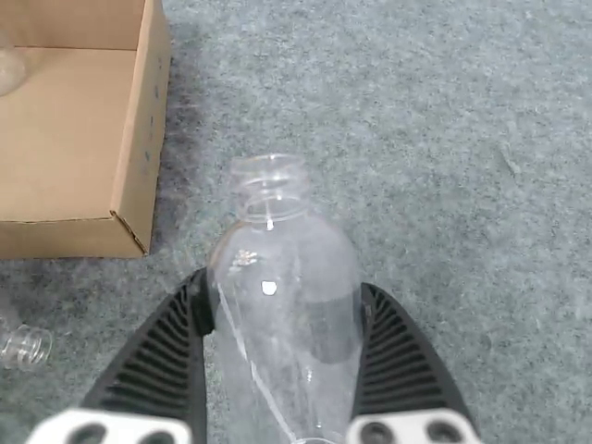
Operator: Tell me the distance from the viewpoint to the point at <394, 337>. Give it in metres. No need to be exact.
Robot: Approx. 0.11 m.
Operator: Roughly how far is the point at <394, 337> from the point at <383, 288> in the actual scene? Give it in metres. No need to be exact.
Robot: Approx. 0.14 m.
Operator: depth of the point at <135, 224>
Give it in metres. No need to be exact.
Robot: Approx. 0.21 m.
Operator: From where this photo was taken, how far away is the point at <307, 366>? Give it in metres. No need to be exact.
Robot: Approx. 0.14 m.
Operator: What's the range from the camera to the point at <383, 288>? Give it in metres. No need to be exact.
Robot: Approx. 0.24 m.
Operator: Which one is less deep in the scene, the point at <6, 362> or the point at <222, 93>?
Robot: The point at <6, 362>.
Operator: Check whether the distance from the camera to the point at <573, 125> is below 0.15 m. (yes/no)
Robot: No.
